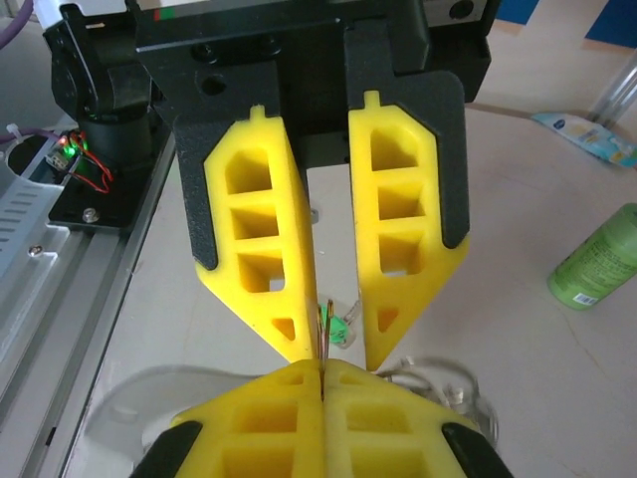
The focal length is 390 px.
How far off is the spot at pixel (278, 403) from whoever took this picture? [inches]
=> 2.8 in
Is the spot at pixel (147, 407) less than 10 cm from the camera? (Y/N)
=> N
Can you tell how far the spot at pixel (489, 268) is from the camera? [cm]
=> 41.2 cm
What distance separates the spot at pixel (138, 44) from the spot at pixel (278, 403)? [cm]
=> 9.1 cm
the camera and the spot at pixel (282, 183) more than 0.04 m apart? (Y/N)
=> Y
